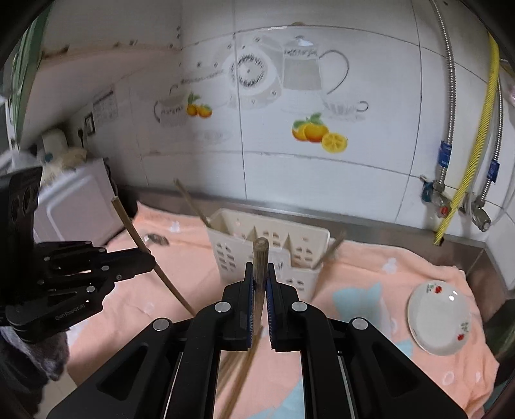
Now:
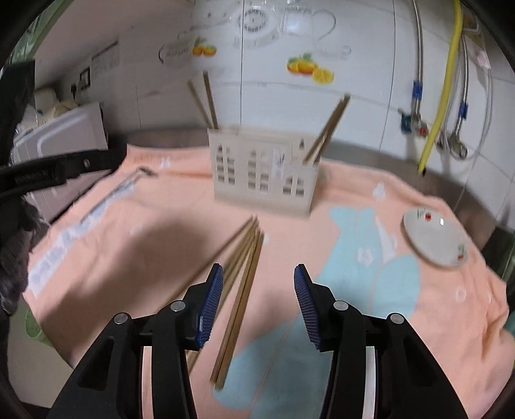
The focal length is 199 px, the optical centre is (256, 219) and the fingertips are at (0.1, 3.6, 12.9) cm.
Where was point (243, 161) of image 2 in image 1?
[242, 261]
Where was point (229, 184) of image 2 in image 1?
[232, 272]
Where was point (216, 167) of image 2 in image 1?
[218, 257]
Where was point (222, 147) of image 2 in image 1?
[221, 245]
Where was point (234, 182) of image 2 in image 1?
[236, 273]
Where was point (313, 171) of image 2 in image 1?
[314, 274]
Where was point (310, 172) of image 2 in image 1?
[311, 275]
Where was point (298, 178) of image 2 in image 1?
[298, 281]
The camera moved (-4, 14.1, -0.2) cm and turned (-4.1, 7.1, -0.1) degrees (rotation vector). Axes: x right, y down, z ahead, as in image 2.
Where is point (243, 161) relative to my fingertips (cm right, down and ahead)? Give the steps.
In image 1: (242, 261)
Lens distortion: small
Corrected for the turn = (242, 261) rotated by (4.1, -7.1, 0.1) degrees = (217, 247)
Parallax in y = 247 - 161 = 86 px
Pixels from centre = 247 - 219 = 28 px
Depth = (focal length * move down - pixels from centre * move ahead) / parallax = (199 * 14.1 - 28 * (-0.2)) / 86 = (2805.9 - (-5.6)) / 86 = 2811.5 / 86 = 32.7 cm
Right of the camera ≈ -2.2 cm
Down from the camera ≈ -9.7 cm
Offset = (right, down, depth) - fingertips = (-2.2, -9.7, 32.7) - (0.1, 3.6, 12.9) = (-2.3, -13.3, 19.8) cm
Between the fingers? no
